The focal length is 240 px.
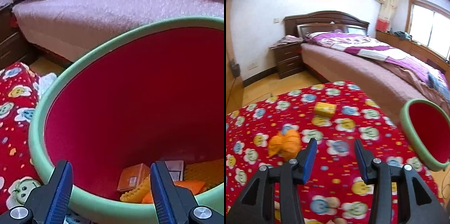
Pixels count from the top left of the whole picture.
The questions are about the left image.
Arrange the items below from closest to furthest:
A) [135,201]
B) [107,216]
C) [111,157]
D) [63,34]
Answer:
[107,216]
[135,201]
[111,157]
[63,34]

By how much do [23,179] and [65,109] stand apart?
0.100 m

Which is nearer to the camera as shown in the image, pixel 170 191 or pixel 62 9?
pixel 170 191

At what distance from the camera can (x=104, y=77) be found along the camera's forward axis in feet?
1.018

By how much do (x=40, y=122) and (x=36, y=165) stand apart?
52 millimetres

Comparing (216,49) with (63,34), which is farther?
(63,34)

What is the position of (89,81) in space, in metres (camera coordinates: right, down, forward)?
(-0.028, -0.038, 0.301)

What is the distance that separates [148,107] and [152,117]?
0.79 inches

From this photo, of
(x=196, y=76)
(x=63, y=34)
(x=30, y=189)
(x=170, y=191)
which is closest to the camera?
(x=170, y=191)

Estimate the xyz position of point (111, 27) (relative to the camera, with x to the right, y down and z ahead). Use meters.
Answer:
(-0.002, -0.281, 0.769)

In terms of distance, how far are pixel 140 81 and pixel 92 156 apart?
0.119 metres

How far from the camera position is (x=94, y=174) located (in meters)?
0.310

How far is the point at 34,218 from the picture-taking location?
0.076m

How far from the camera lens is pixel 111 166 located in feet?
1.203

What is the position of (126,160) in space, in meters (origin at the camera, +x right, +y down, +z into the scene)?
(0.024, 0.078, 0.389)

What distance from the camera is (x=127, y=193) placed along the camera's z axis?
0.345m

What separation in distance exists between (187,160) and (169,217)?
340 millimetres

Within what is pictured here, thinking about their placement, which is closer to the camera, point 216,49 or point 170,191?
point 170,191

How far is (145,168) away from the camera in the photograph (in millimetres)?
372

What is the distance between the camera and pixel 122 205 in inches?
5.66

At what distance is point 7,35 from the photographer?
159.4 cm

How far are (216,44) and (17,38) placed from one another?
1.687 m

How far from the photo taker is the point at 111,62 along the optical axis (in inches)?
12.07
